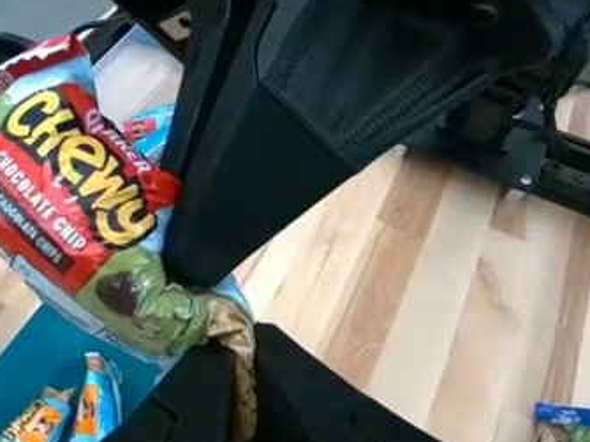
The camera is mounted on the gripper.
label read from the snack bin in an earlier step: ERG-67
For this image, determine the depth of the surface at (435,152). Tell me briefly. Seen from the camera, the surface at (435,152) lies at a depth of 56.1 centimeters.
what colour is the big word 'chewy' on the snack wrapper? the big 'chewy' lettering is yellow.
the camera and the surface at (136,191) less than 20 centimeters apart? yes
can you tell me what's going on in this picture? a black gripper is holding a quaker chewy chocolate chip wrapper, with more snack packets around it and a striped wood surface below.
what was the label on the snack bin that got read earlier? ERG-67
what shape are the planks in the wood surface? long, narrow rectangles
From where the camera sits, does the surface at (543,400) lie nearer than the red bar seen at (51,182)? no
